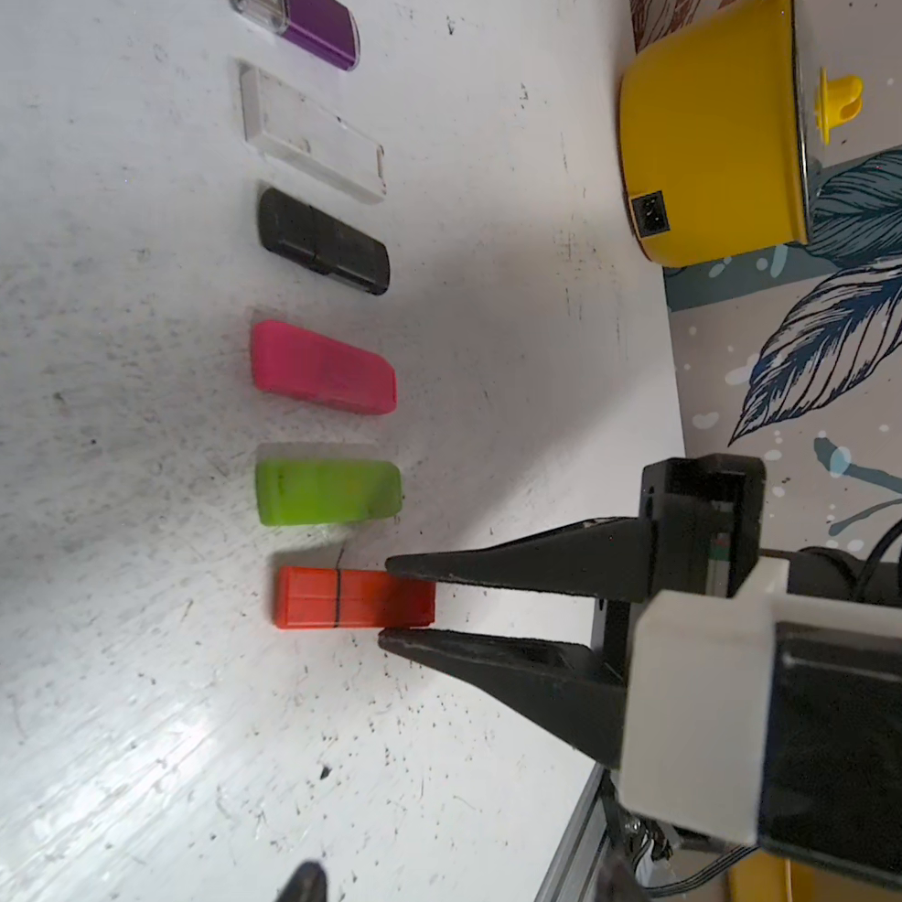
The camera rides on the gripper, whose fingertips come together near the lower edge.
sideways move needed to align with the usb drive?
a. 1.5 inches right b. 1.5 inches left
b
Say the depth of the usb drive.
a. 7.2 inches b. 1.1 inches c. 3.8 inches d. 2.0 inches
a
